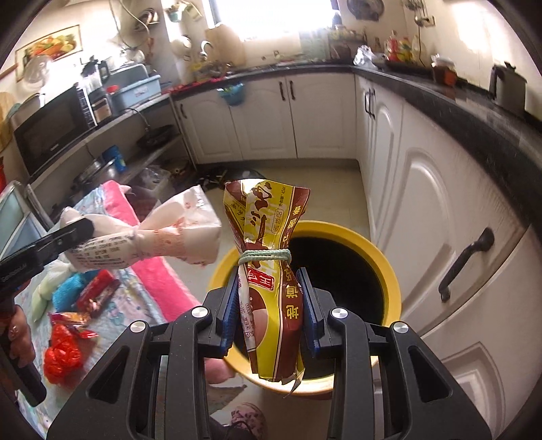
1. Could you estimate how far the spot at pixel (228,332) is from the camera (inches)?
around 2.9 inches
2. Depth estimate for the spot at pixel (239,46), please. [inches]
around 51.2 inches
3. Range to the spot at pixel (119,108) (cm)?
around 88.7 centimeters
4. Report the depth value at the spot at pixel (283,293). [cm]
around 9.5 centimeters
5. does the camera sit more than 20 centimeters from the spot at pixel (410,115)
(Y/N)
Y
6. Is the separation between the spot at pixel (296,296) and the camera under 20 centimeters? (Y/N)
Y
